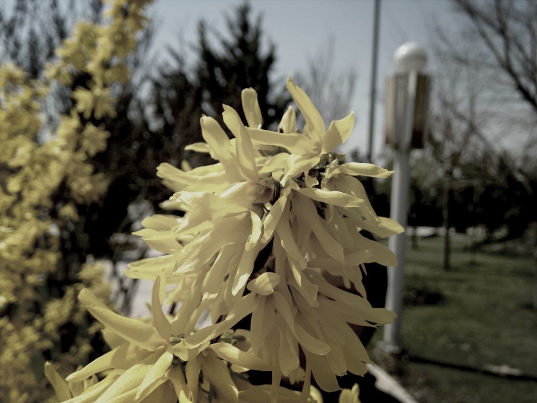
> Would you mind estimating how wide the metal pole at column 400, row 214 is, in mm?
121 mm
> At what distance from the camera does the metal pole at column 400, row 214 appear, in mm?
4407 mm
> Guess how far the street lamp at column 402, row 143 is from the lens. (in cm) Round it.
436 cm
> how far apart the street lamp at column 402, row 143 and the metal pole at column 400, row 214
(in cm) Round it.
57 cm
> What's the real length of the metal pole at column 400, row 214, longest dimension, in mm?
2245 mm
